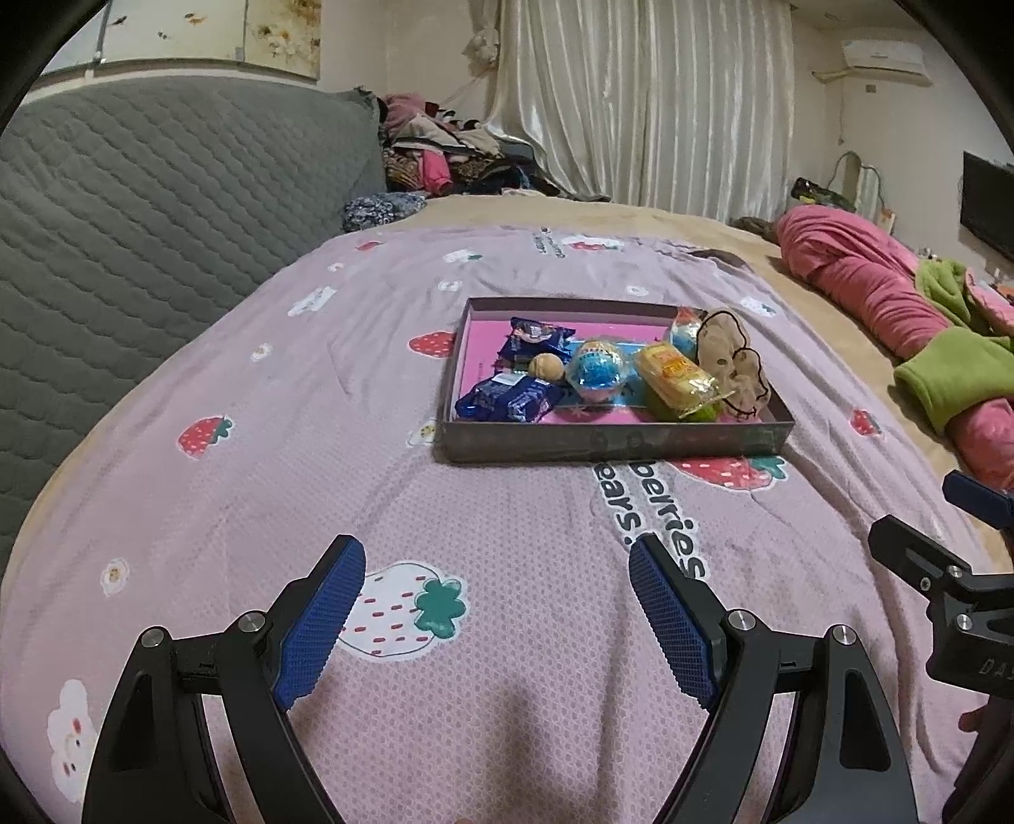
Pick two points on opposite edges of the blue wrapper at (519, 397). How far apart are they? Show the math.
Physical span ≈ 8.6 cm
Endpoints: (462, 397), (562, 397)
Apparent span = 562 − 462 = 100 px
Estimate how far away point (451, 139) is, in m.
1.499
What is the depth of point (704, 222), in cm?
125.0
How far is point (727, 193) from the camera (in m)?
2.113
